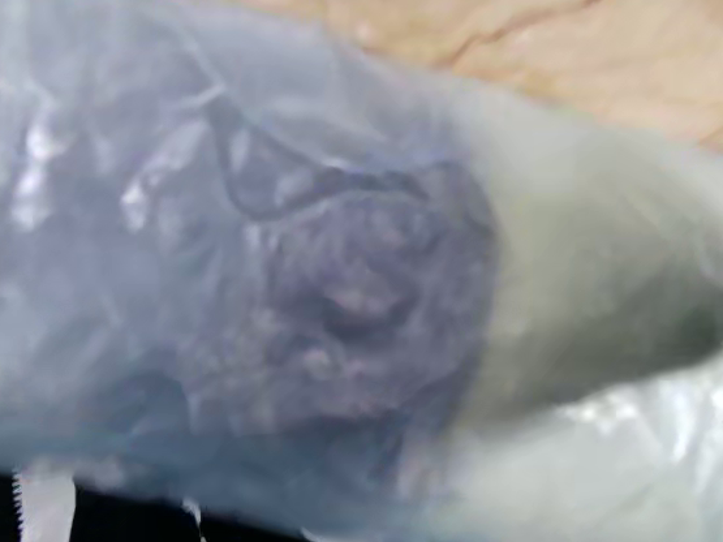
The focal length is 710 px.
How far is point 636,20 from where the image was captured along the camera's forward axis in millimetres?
140

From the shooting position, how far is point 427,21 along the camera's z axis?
0.403ft

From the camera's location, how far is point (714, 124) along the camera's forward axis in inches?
6.38

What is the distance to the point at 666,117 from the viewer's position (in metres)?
0.155

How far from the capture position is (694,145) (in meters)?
0.159

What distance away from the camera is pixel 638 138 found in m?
0.152

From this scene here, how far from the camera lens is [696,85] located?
0.522ft
